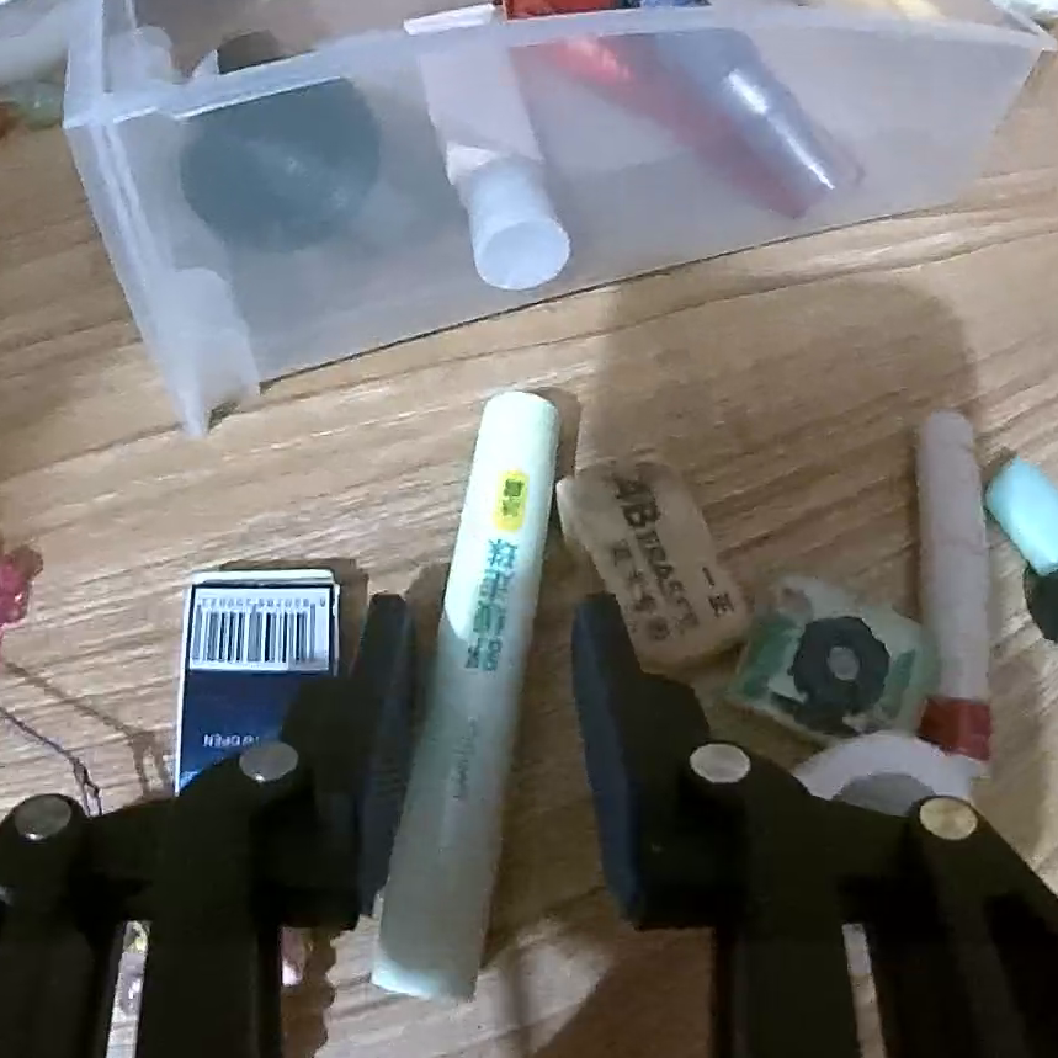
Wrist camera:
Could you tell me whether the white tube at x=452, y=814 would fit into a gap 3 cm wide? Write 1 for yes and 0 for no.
1

